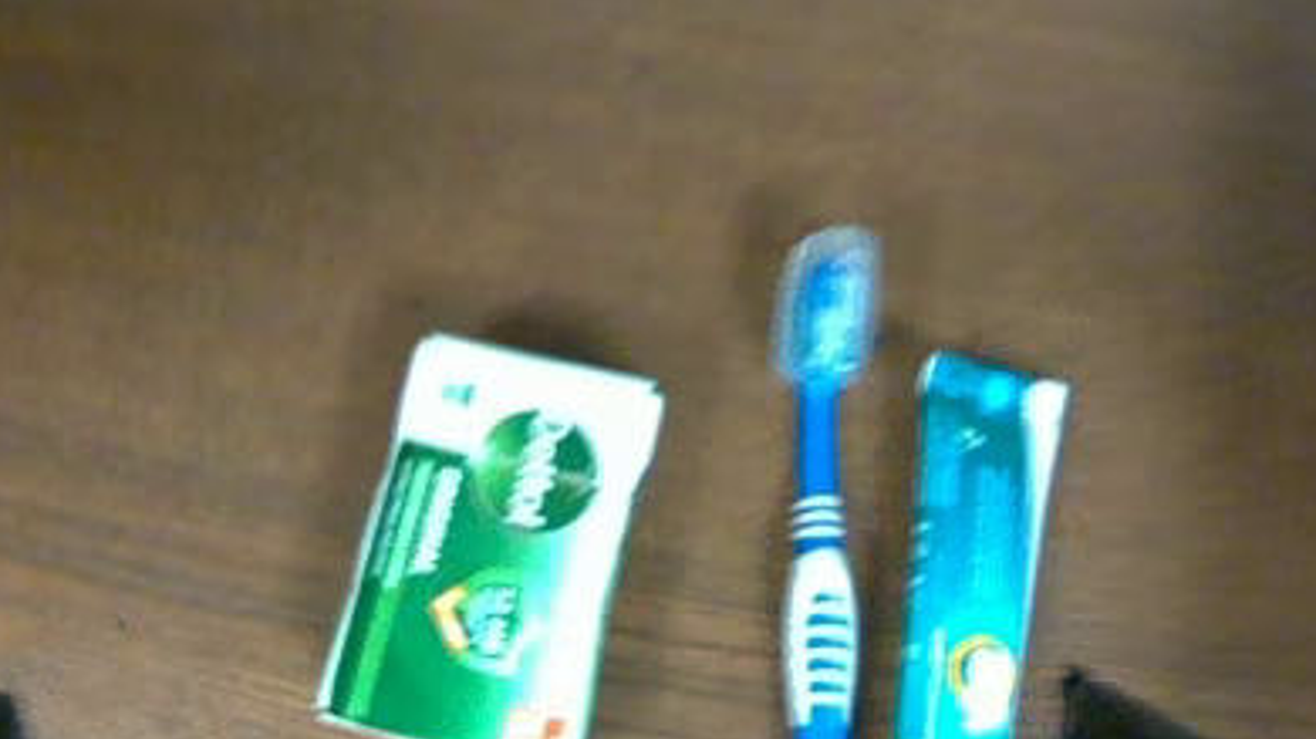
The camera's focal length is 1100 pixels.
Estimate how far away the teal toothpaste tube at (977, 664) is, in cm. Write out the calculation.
True size ≈ 2.4 cm
Opposite edges: (904, 657), (1019, 668)
Size in pixels = √((1019 − 904)² + (668 − 657)²) = 116 px
Depth = focal length × true size / size in pixels = 1100 × 2.4 / 116 = 22.8 cm
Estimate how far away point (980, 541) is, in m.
0.24
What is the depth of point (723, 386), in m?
0.27
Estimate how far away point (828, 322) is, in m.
0.25
